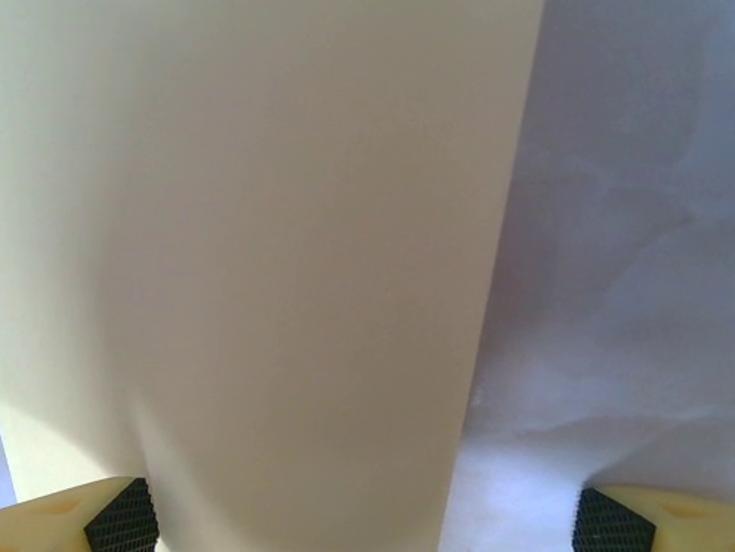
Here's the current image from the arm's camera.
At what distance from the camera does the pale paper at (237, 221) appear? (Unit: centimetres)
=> 8.3 cm
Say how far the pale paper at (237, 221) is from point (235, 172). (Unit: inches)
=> 0.3 in
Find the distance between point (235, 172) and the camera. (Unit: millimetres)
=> 80 mm
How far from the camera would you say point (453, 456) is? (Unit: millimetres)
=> 91 mm
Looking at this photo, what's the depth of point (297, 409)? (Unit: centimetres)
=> 9.4 cm
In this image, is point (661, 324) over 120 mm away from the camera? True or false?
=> False
